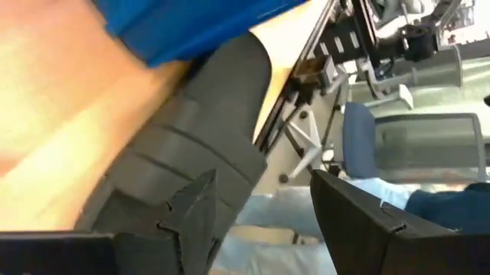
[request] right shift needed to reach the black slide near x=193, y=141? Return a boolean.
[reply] False
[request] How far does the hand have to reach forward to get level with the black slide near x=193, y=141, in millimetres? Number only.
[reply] 59
